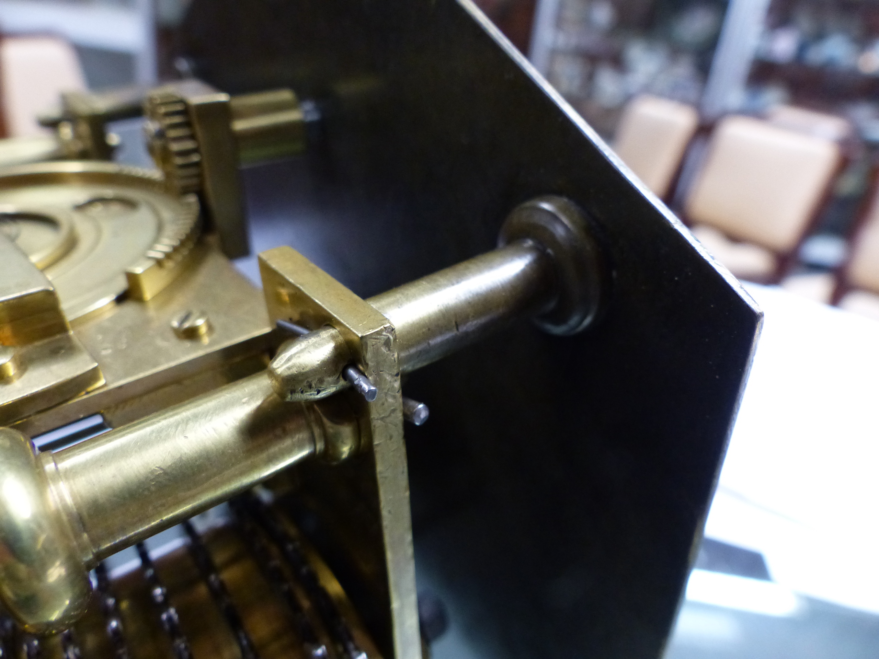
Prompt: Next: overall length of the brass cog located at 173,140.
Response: 1.3cm or so.

